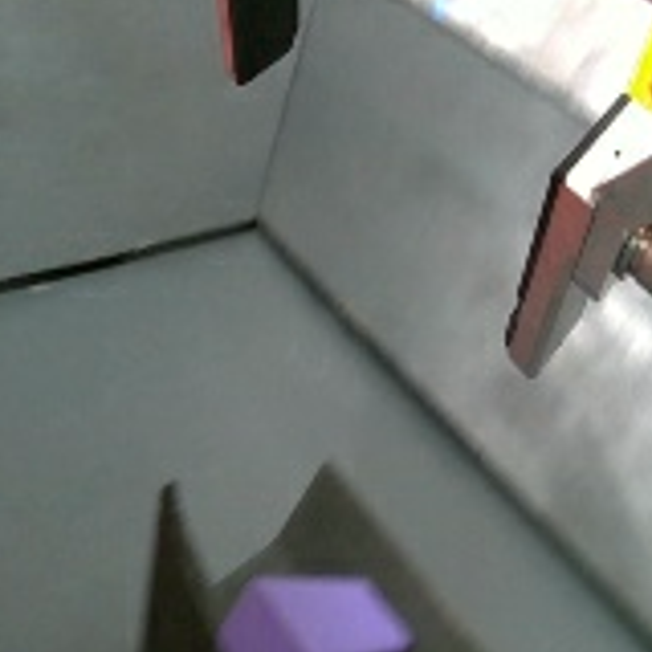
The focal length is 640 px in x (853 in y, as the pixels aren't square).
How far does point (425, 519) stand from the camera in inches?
14.67

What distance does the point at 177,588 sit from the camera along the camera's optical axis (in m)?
0.242

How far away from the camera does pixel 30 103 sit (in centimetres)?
41.1

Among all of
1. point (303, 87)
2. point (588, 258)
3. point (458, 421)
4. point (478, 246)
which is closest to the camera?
point (588, 258)

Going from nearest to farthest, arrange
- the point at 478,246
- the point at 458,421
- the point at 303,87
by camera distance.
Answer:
the point at 458,421 → the point at 478,246 → the point at 303,87

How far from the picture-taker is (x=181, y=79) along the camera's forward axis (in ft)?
1.596

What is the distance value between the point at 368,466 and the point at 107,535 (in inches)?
6.01

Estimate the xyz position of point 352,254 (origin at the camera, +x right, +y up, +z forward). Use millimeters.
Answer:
(21, 41, 484)

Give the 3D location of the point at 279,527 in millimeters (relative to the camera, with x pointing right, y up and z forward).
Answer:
(-24, -80, 340)

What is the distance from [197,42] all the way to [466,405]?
29.3 cm

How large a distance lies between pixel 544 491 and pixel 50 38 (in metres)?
0.386

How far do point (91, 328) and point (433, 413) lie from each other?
22.7cm

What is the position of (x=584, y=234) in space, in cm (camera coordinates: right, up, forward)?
(4.4, 1.2, 10.7)

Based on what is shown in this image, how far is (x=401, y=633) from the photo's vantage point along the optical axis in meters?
0.282

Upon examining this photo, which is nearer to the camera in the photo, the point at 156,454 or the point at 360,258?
the point at 156,454

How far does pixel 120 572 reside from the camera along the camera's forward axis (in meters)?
0.298

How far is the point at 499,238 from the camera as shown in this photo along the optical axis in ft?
1.480

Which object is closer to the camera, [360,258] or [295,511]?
[295,511]

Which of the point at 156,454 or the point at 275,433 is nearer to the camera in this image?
the point at 156,454

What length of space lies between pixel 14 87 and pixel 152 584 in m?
0.274

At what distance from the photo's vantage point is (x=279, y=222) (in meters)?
0.516

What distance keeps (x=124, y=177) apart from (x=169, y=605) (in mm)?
269

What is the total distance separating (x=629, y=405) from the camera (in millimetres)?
390
